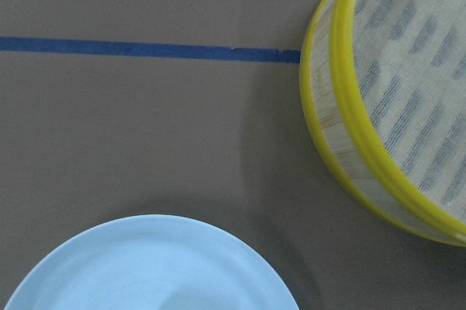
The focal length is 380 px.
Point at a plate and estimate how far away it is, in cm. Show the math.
Location: (130, 268)
Endpoints: (24, 278), (280, 278)
Size in pixels = 280 - 24 = 256 px
Real size ≈ 14.7 cm
Distance from the camera = focal length × real size / size in pixels = 380 × 14.7 / 256 = 21.8 cm
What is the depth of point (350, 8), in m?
0.20
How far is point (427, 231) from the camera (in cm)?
21.4
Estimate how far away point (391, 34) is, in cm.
24.0
